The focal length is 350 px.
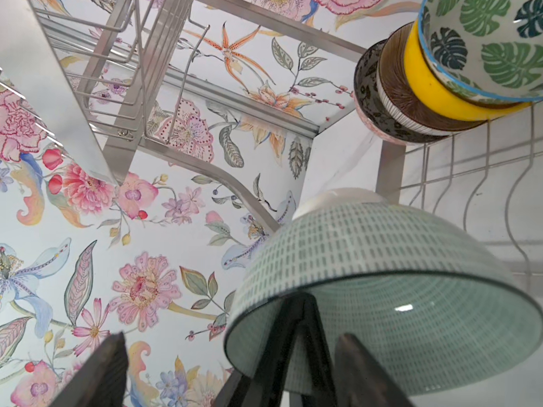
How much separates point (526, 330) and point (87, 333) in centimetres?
79.0

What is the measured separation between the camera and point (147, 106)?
32.7cm

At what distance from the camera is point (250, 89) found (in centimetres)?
81.5

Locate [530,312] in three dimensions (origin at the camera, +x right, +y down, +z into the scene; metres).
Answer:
(0.080, 0.031, 0.126)

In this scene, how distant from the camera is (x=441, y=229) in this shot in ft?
0.395

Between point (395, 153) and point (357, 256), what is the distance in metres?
0.331

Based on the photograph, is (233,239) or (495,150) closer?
(495,150)

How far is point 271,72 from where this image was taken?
28.75 inches

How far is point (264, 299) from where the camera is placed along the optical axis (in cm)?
11.5

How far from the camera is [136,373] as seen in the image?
0.754 m

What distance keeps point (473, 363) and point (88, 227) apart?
2.485 feet

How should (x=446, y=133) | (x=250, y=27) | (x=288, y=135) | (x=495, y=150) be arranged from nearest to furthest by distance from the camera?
1. (x=446, y=133)
2. (x=495, y=150)
3. (x=250, y=27)
4. (x=288, y=135)

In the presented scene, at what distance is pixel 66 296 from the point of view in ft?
2.357

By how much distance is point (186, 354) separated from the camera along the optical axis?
79.0cm

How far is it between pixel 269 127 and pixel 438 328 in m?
0.762

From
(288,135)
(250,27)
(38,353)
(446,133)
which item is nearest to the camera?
(446,133)

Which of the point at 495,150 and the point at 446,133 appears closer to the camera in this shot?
the point at 446,133

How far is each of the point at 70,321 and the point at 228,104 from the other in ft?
1.902

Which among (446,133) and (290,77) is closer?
(446,133)

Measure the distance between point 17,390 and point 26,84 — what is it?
2.606ft

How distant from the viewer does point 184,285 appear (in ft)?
2.623

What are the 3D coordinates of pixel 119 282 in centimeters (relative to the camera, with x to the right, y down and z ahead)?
(-33.8, 15.9, 75.5)

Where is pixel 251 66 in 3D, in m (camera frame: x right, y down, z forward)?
(-0.045, -0.277, 0.723)
